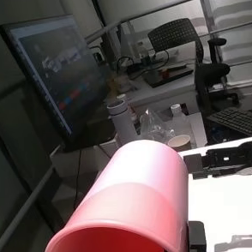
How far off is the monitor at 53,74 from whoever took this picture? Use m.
It's 1.077 metres away.
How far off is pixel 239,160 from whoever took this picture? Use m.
It's 0.352 metres away.
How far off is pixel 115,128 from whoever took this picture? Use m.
It's 1.164 metres away.
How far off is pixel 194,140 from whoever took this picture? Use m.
It's 1.077 metres away.
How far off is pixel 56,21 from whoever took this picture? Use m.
It's 1.287 metres away.
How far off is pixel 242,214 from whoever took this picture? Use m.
It's 0.494 metres away.
